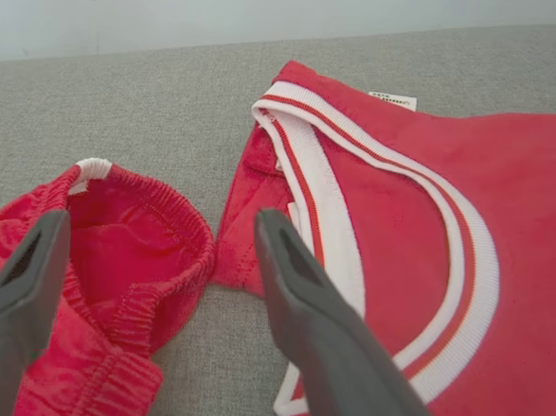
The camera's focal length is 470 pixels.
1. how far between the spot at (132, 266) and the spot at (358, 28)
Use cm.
43.3 cm or so.
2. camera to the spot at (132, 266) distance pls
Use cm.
About 20.1 cm from the camera.
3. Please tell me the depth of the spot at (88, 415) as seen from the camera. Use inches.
Somewhere near 4.4 in.
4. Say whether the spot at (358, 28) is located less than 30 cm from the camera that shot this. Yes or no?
no
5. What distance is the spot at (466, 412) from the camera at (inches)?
It's about 6.0 in away.
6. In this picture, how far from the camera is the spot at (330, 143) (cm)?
It's about 22.6 cm away.
